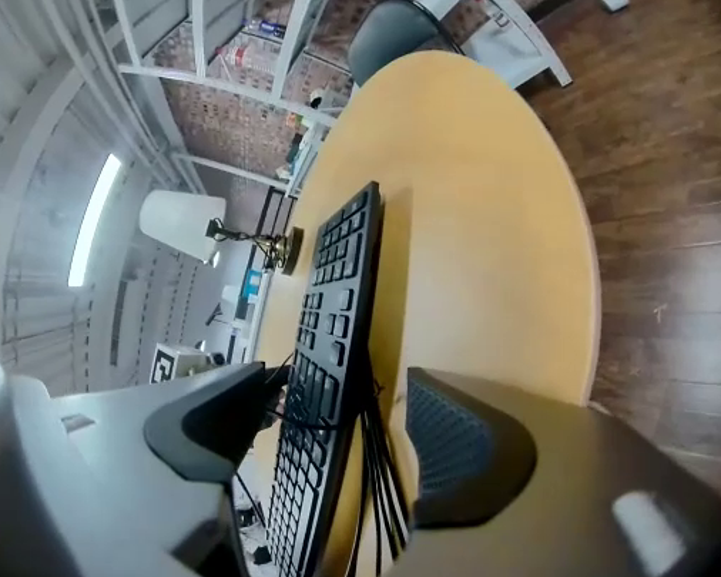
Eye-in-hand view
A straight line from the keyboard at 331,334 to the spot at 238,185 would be 4.018 m long.
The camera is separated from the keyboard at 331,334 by 0.167 m.
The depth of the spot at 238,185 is 3.111 m.
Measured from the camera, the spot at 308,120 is 1.110 m away.
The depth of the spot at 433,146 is 0.135 m.
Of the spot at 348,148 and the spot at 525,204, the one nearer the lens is the spot at 525,204.
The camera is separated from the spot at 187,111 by 1.394 m.
